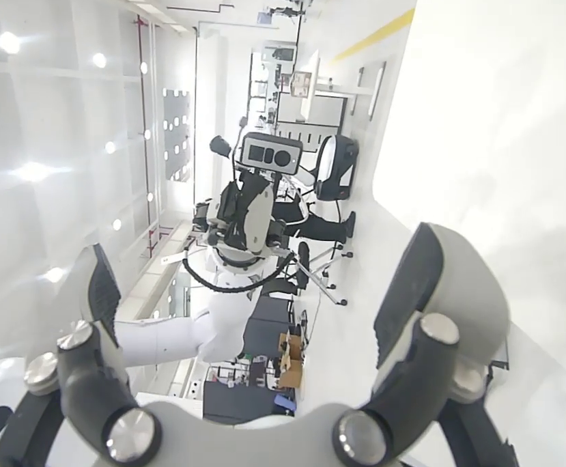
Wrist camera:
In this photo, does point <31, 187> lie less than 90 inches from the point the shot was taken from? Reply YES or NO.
NO
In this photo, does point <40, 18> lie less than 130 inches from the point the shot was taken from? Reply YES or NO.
NO
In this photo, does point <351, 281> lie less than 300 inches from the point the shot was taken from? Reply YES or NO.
YES
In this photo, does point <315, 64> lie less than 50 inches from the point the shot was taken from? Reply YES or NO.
NO
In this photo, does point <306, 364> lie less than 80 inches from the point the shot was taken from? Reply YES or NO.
NO
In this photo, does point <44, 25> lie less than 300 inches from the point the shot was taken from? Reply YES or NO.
YES
